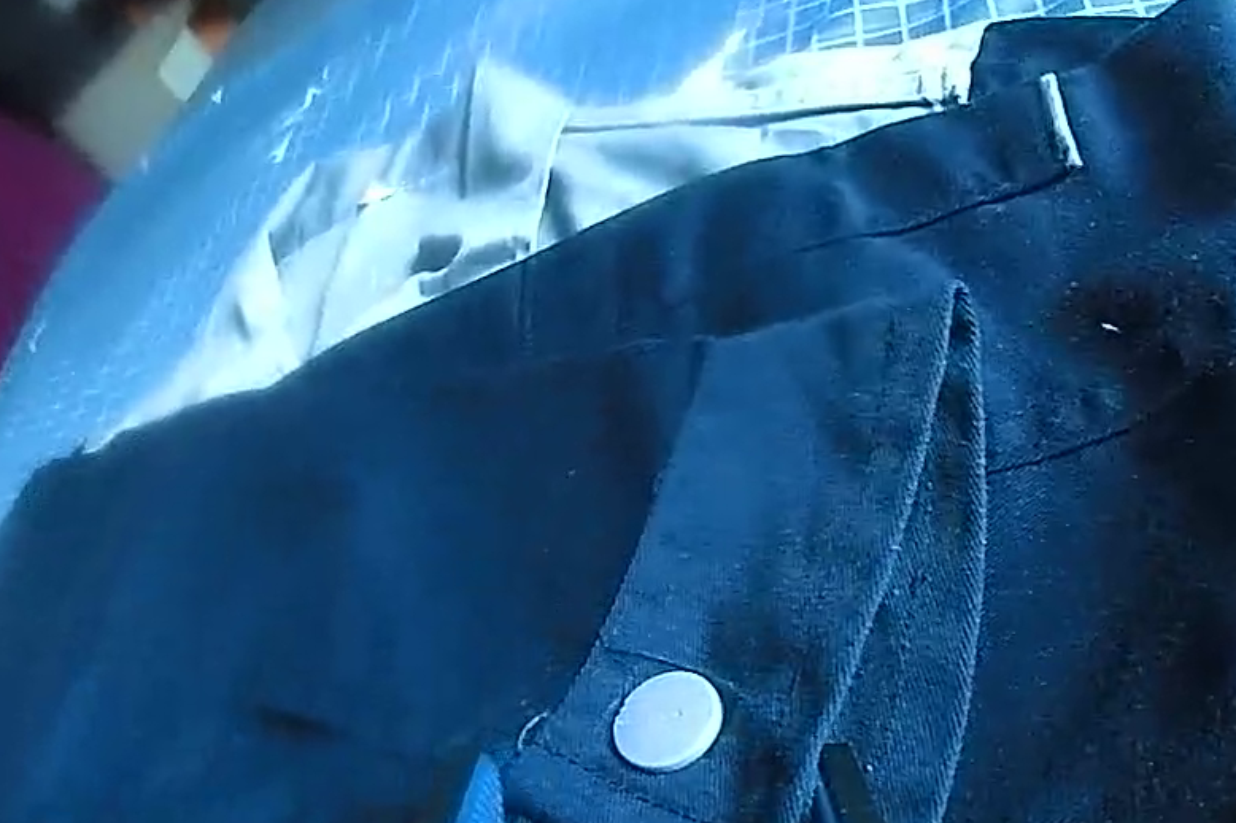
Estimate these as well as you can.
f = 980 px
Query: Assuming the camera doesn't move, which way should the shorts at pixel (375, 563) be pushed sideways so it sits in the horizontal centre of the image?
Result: Right.
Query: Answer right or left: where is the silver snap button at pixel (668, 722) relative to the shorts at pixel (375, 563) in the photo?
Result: Right.
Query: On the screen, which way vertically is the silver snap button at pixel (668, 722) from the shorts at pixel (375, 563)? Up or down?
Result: Down.
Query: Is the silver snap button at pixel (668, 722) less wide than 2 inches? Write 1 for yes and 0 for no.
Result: 1
